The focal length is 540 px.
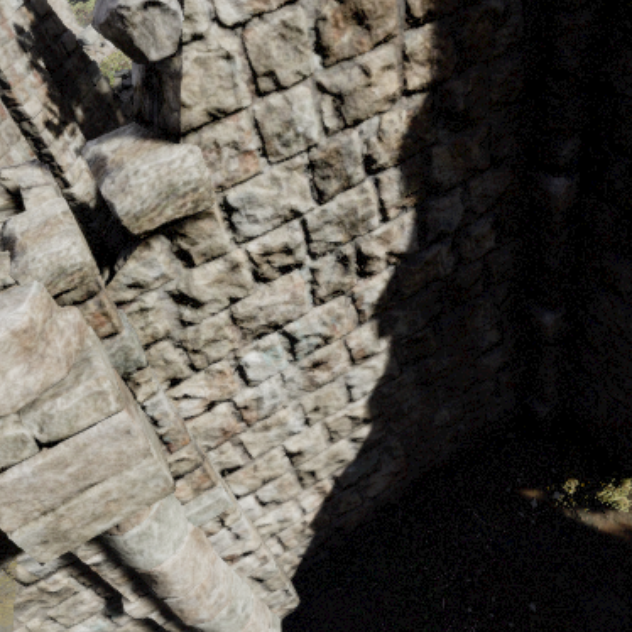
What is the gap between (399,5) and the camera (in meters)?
3.42

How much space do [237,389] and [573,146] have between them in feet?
11.2

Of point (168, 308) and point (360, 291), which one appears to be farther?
point (360, 291)

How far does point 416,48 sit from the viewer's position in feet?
12.0

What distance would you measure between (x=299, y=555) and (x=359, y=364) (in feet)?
9.59

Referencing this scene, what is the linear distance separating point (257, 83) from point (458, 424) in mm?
5092

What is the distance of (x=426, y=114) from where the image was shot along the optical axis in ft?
13.2

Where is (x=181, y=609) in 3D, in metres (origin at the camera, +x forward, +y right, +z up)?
(5.16, -1.26, -2.66)

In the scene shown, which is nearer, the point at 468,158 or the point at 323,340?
the point at 468,158

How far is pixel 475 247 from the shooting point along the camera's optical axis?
17.2ft

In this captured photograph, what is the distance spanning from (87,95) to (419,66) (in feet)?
36.4

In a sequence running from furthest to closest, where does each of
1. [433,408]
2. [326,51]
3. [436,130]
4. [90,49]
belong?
1. [90,49]
2. [433,408]
3. [436,130]
4. [326,51]

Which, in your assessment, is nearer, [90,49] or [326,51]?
[326,51]

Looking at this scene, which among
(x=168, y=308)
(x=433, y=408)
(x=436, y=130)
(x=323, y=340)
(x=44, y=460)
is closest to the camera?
(x=44, y=460)

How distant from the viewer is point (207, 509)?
484 centimetres

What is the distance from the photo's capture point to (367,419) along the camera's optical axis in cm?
597

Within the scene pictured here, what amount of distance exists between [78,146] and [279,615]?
966cm

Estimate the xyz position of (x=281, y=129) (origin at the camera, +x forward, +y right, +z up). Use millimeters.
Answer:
(3477, -230, 1246)

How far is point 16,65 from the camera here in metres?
9.17

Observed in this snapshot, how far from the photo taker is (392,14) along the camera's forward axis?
3.43m

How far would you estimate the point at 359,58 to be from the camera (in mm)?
3478

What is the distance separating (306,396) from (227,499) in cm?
115

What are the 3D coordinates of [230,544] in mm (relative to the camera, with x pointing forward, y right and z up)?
(5463, -857, -2190)
